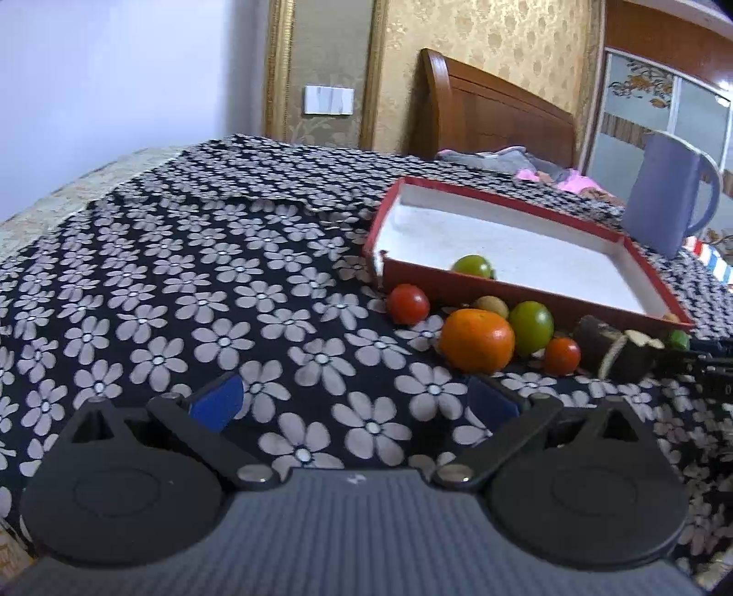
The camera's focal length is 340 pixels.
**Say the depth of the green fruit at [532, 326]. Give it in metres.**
About 0.197 m.

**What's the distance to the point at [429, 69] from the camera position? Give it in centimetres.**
About 107.9 cm.

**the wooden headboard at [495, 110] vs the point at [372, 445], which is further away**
The wooden headboard at [495, 110].

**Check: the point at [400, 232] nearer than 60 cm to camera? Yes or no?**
Yes.

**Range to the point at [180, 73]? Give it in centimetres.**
About 69.7 cm.

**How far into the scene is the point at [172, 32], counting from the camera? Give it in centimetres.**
About 61.3 cm.

